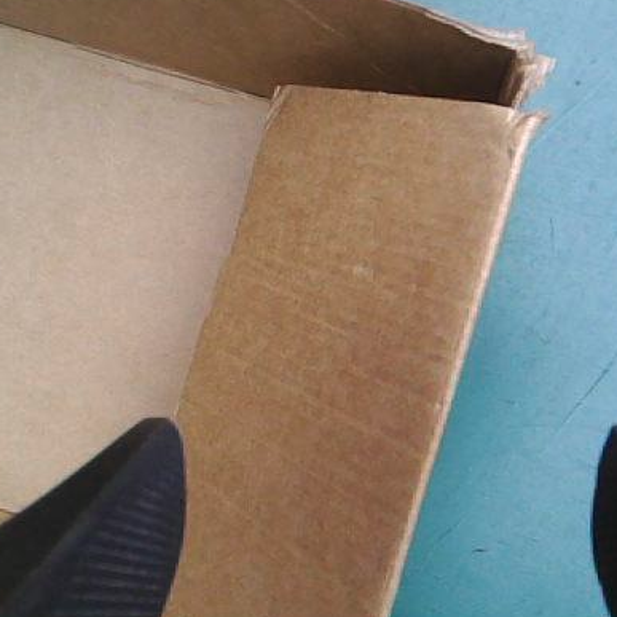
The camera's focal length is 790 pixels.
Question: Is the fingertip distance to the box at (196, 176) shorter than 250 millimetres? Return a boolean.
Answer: True

